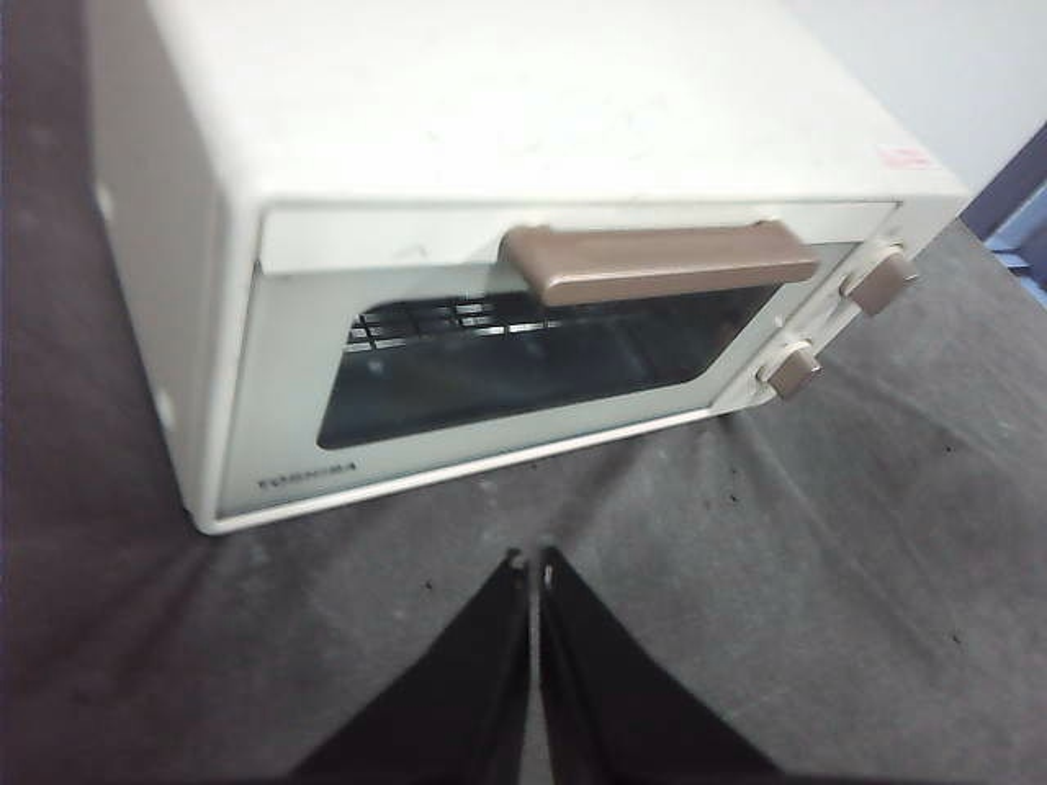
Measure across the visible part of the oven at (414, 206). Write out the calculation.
Physical span ≈ 38.1 cm
Edges: (119, 275), (873, 100)
Apparent span = √((873 - 119)² + (275 - 100)²) = 774 px
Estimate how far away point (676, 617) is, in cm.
39.9
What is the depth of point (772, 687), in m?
0.395
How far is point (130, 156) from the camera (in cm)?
27.5
